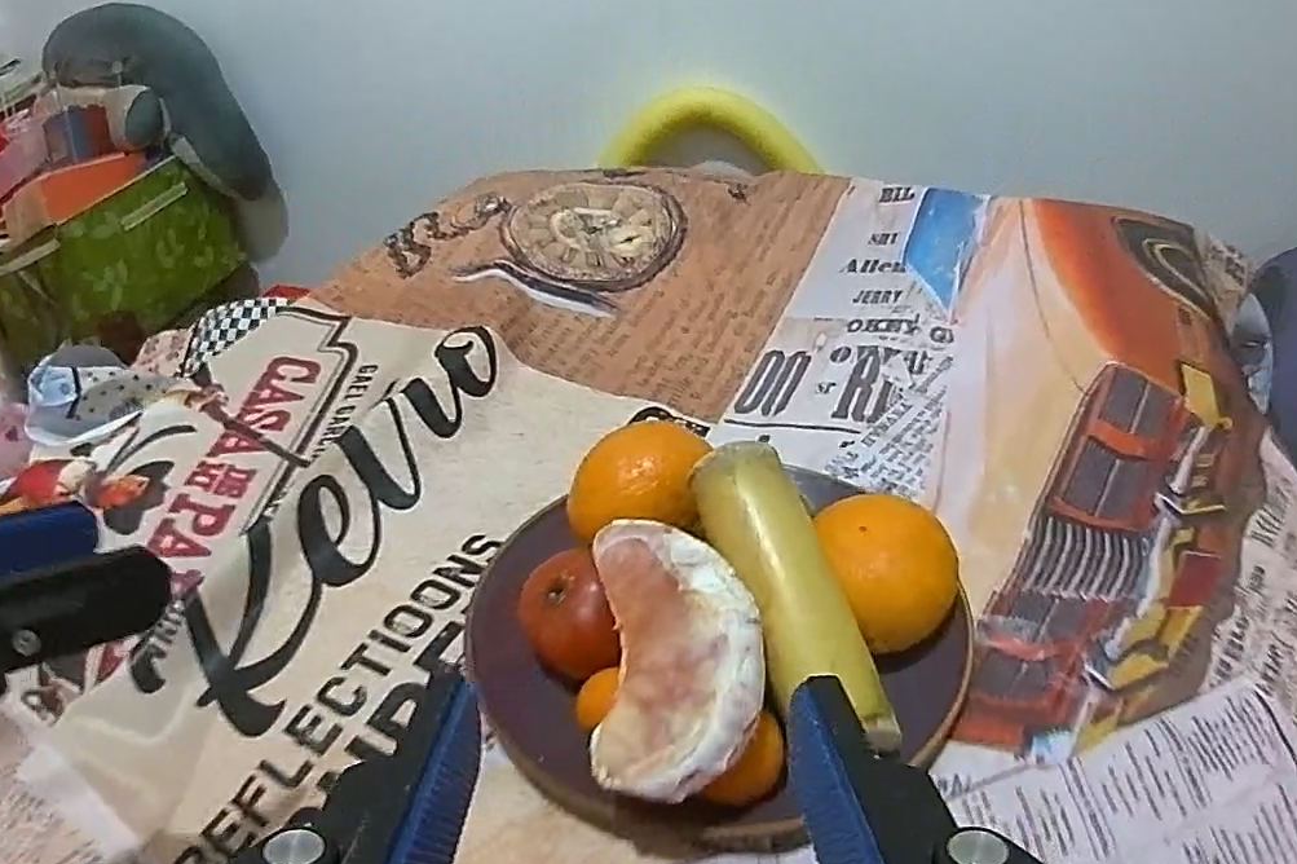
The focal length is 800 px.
hey, in this photo is the plate @ <525, 700> on the left or right side of the newspaper-and-poster print cloth @ <1186, 695>? Answer in JSON.
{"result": "left"}
Is a gripper opening of 2 centimeters too small to fit around the plastic-wrapped pomelo wedge? Answer in JSON.
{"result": true}
The newspaper-and-poster print cloth @ <1186, 695> is fixed in place; which horizontal direction should the plastic-wrapped pomelo wedge be shifted to reach it? Answer in JSON.
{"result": "right"}
